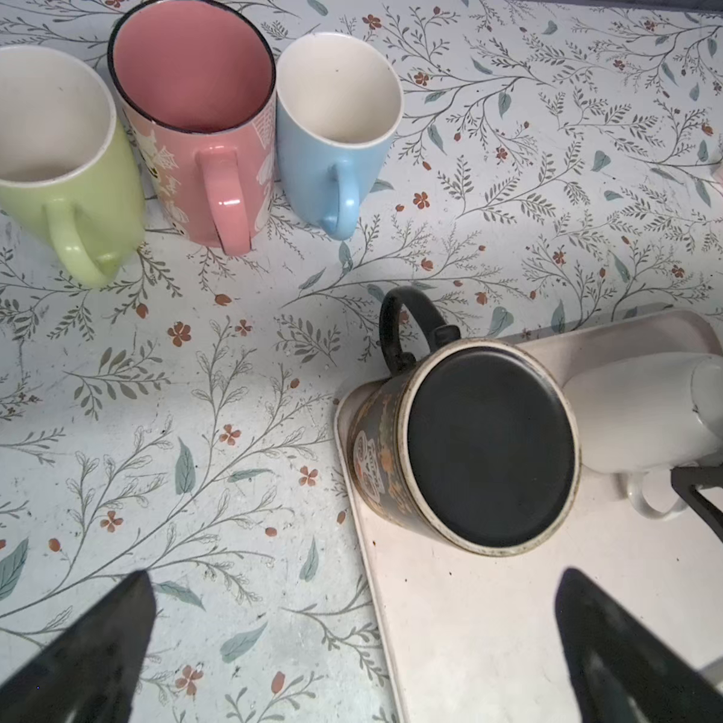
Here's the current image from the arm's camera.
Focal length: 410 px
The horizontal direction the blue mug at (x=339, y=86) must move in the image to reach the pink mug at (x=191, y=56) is left.
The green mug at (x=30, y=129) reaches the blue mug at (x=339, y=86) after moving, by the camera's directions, 18.8 cm to the right, 5.2 cm up and 4.3 cm forward.
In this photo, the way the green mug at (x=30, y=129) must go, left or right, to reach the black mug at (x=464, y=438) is right.
